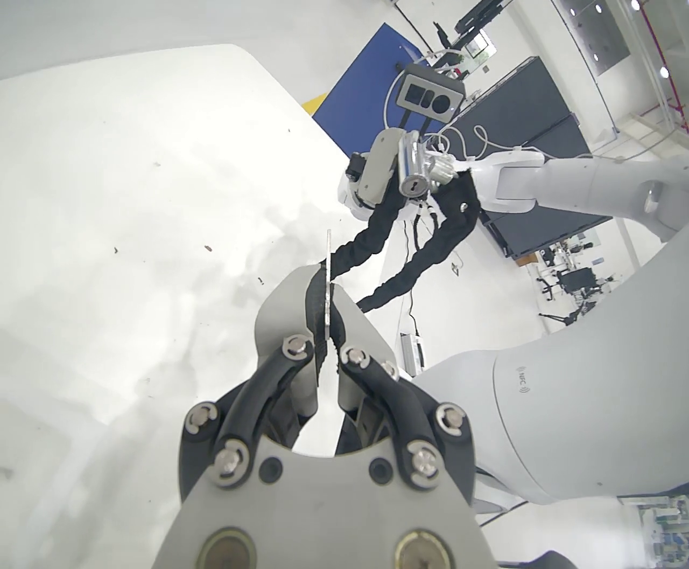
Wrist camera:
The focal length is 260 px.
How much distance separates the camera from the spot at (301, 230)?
47.1 cm

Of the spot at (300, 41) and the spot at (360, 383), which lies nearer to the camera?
the spot at (360, 383)

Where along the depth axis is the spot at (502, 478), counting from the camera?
32.7 cm

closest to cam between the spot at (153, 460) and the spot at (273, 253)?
the spot at (153, 460)

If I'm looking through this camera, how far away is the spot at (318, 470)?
5.9 cm

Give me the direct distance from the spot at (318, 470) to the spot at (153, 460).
25.1 cm

